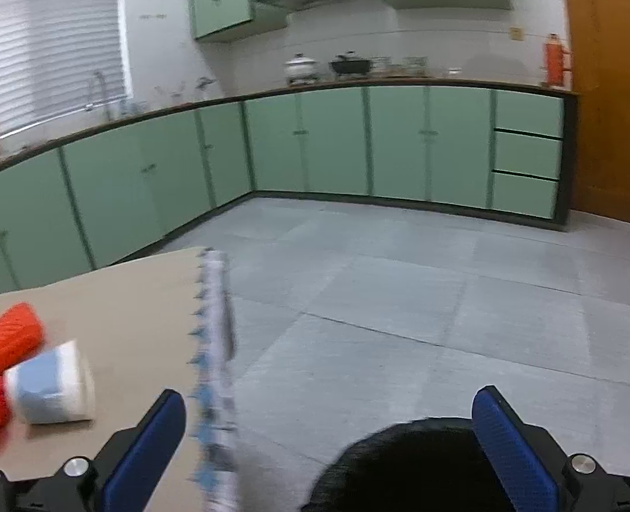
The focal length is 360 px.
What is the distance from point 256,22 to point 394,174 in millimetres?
1627

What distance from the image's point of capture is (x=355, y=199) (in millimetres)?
2312

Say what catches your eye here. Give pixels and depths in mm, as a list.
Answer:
- cup (50, 387): 210 mm
- black-lined trash bin (329, 491): 354 mm

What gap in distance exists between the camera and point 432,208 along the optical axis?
205.0 cm

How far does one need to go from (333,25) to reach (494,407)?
2.920 metres

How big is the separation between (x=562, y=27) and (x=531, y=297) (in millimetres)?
1896

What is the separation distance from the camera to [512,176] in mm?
1713

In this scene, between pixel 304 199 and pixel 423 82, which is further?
pixel 304 199

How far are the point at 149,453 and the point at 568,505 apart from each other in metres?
0.105

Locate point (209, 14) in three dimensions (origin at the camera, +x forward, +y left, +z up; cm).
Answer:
(231.4, 86.1, 197.2)

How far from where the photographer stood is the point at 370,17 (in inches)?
86.39

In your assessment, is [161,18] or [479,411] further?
[161,18]

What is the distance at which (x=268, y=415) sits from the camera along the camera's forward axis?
0.840m

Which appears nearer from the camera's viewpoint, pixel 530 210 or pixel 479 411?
pixel 479 411

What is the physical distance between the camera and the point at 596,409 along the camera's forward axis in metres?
0.662

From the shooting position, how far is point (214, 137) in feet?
7.404

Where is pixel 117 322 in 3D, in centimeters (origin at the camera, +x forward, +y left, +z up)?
(34.4, 21.8, -6.9)

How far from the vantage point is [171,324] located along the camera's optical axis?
331 mm
